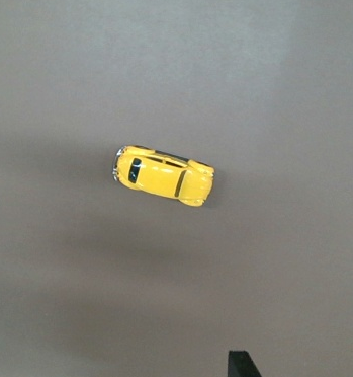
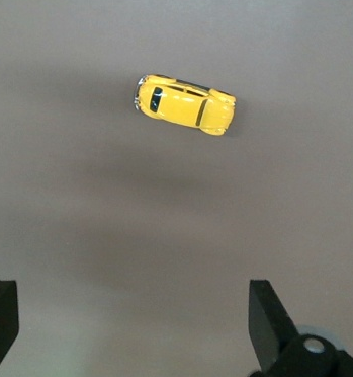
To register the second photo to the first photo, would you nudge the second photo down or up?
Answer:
down
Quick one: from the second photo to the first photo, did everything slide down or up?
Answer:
down
